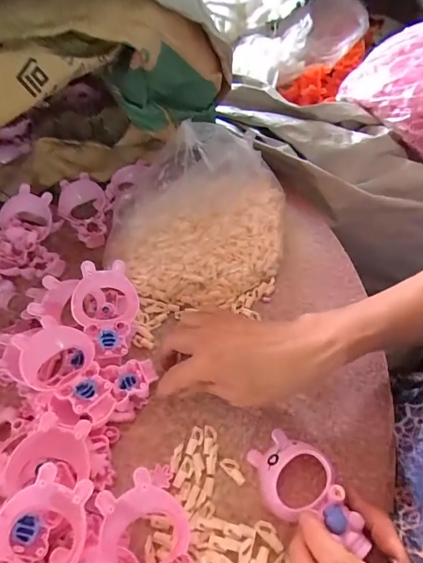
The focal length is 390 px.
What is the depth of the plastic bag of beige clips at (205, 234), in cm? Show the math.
Opposite edges: (220, 126), (140, 347)
Physical span ~ 26.1 cm
Apparent span = sqrt((220 - 140)**2 + (347 - 126)**2) = 235 px
Depth = focal length * physical span / apparent span = 390 * 26.1 / 235 = 43.3 cm
